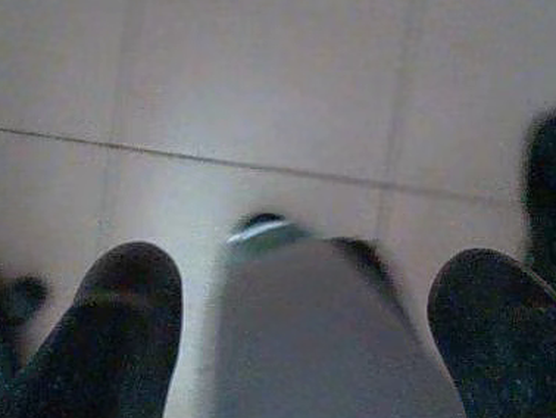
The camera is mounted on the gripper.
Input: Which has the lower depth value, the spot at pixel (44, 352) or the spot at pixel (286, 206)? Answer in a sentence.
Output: The nearer one is the spot at pixel (44, 352).
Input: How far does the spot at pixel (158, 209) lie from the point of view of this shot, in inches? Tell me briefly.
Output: Maybe 24 in.
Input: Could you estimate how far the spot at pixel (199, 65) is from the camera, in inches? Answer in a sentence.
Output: It's roughly 24 in from the lens.
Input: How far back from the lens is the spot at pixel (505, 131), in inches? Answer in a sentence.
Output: That's 24 in.
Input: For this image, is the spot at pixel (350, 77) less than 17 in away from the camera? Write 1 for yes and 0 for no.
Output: 0
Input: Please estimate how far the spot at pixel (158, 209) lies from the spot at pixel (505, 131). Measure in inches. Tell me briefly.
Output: approx 14 in
